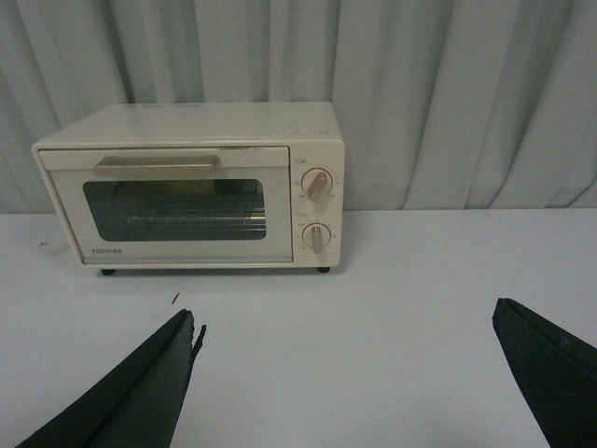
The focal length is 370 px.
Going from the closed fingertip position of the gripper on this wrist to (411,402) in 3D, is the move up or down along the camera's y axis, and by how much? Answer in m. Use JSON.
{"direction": "down", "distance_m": 0.144}

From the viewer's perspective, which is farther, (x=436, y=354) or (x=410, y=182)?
(x=410, y=182)

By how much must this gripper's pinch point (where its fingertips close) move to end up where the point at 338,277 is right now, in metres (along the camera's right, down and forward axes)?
(0.047, 0.047, 0.425)

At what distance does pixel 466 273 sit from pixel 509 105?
0.28 metres

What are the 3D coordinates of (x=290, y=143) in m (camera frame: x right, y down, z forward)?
(-0.009, -0.095, 0.412)

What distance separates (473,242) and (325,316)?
1.032ft

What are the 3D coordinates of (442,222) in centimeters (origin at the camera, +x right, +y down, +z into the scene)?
(25.9, -1.1, 67.0)

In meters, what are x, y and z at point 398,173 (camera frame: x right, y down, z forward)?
(0.172, -0.096, 0.642)

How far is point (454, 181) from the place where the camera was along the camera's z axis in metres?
0.64

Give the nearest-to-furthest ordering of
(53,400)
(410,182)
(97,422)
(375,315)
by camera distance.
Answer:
1. (97,422)
2. (53,400)
3. (375,315)
4. (410,182)

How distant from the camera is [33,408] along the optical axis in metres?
0.35

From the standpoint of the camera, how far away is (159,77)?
553 millimetres

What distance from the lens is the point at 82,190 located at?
440 mm

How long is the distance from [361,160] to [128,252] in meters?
0.39

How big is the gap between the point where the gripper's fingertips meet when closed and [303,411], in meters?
0.29

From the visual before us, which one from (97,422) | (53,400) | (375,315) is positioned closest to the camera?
(97,422)

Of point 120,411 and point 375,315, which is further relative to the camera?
point 375,315

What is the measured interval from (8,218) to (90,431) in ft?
2.56

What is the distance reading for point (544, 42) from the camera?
53.9cm

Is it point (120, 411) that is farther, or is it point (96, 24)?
point (96, 24)

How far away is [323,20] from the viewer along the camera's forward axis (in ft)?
1.68

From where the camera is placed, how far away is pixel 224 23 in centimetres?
50.8

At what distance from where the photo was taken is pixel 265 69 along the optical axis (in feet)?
1.81

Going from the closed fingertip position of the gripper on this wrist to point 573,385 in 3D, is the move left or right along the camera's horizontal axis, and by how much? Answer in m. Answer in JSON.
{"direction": "right", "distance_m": 0.047}

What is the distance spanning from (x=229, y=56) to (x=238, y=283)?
325 mm

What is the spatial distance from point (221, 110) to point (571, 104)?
530 millimetres

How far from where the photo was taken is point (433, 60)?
1.799 feet
